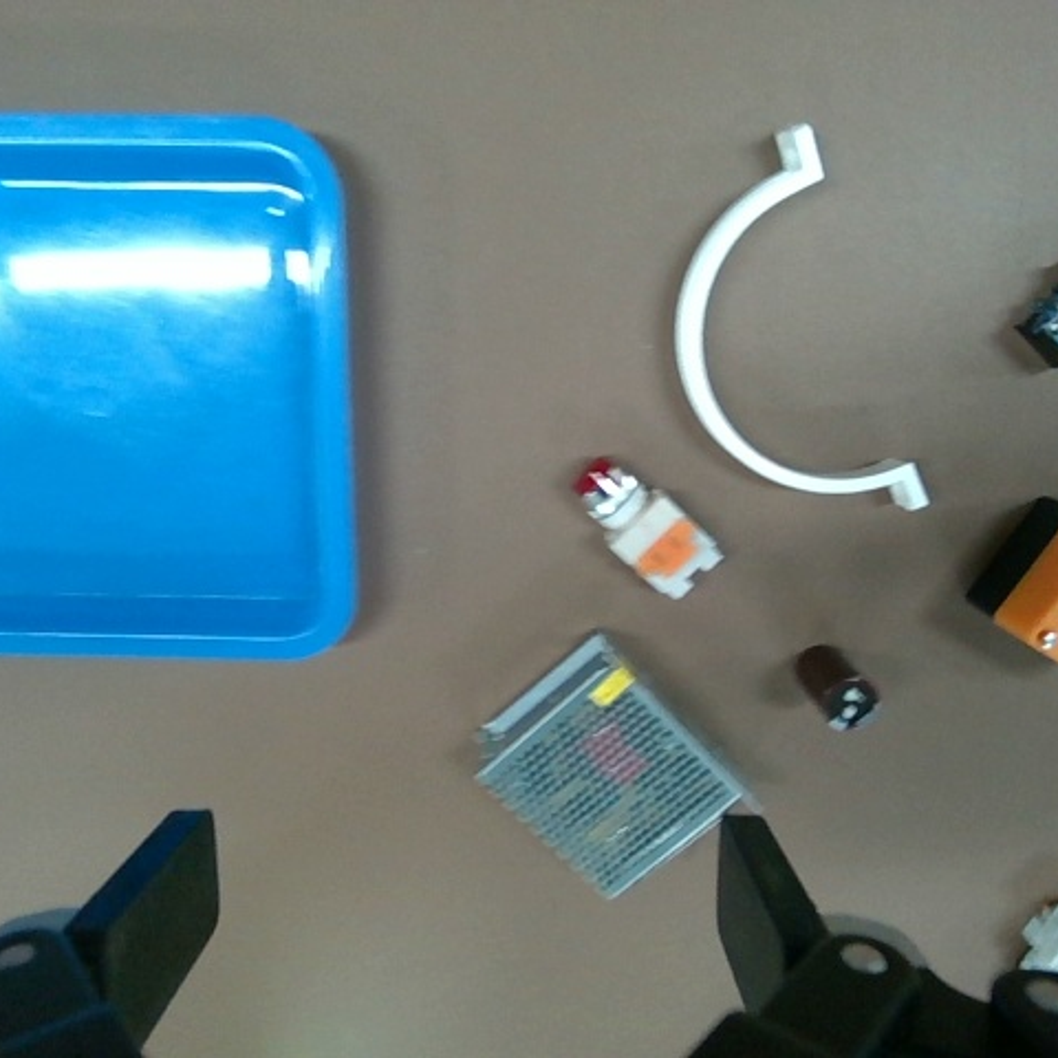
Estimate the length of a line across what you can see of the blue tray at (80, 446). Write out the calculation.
Real span ~ 26.4 cm
Edge pixels: (81, 117), (81, 653)
Apparent span = 653 - 117 = 536 px
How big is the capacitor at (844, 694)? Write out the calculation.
Real span ~ 5.1 cm
Edge pixels: (812, 647), (864, 724)
Apparent span = sqrt((864 - 812)**2 + (724 - 647)**2) = 93 px
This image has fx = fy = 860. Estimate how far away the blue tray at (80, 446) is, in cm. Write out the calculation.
Distance from the camera = focal length * real span / apparent span = 860 * 26.4 / 536 = 42.4 cm
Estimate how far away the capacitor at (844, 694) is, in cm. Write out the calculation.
Distance from the camera = focal length * real span / apparent span = 860 * 5.1 / 93 = 47.2 cm
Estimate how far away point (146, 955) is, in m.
0.123
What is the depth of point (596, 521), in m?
0.463
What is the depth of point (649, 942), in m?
0.535
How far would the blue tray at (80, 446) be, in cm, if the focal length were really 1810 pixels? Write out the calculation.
Distance from the camera = focal length * real span / apparent span = 1810 * 26.4 / 536 = 89.1 cm
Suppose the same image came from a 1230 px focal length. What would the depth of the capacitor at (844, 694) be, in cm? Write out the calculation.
Distance from the camera = focal length * real span / apparent span = 1230 * 5.1 / 93 = 67.5 cm
